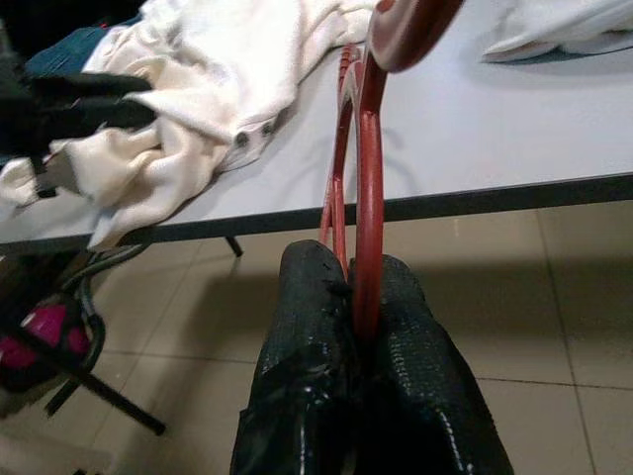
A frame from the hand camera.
Operator: Could you check which is nearer to the camera, pixel (6, 236) or pixel (272, 179)?
[1] pixel (272, 179)
[2] pixel (6, 236)
Robot: 1
Operator: Is pixel (284, 77) in front of pixel (305, 172), as seen from the camera?
[1] Yes
[2] No
Robot: 2
Operator: Say the depth of pixel (159, 64).
[1] 32.2 cm
[2] 22.4 cm
Robot: 1
Operator: What depth would a depth sensor at the camera report for pixel (162, 214)?
[1] 14.1 cm
[2] 27.2 cm
Robot: 2
Operator: For this image, determine the depth of pixel (135, 67).
[1] 32.5 cm
[2] 57.4 cm
[3] 10.4 cm
[4] 18.4 cm
Robot: 1
